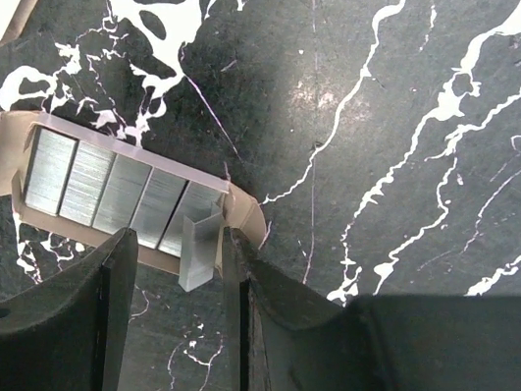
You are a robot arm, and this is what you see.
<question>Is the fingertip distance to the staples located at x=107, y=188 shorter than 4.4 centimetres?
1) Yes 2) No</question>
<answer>1</answer>
